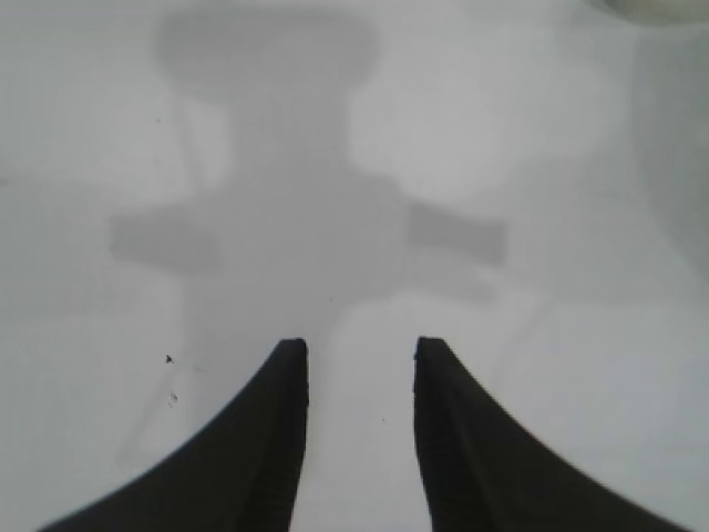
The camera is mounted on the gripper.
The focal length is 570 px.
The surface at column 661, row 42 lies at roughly 23.6cm from the camera.
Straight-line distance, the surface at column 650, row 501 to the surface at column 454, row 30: 24.3cm.
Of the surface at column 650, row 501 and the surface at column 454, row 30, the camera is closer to the surface at column 454, row 30.
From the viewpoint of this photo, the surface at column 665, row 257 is 25.7cm away.
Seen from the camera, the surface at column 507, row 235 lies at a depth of 25.6cm.
